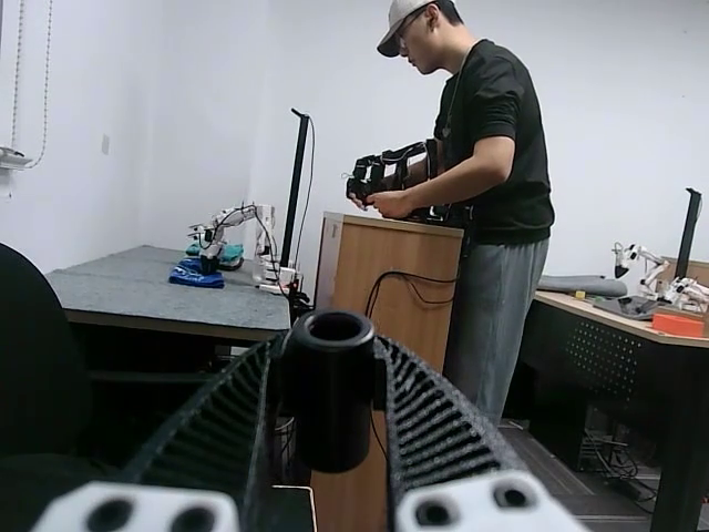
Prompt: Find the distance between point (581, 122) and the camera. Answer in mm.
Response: Roughly 2391mm.

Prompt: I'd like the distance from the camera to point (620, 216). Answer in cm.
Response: Looks like 250.4cm.

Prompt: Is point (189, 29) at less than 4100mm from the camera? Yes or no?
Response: Yes.

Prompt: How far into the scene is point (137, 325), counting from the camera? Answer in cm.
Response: Depth: 98.5cm.

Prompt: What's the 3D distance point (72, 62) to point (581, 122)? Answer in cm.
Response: Straight line: 214.7cm.

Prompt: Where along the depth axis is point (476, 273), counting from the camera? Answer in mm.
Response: Roughly 1287mm.

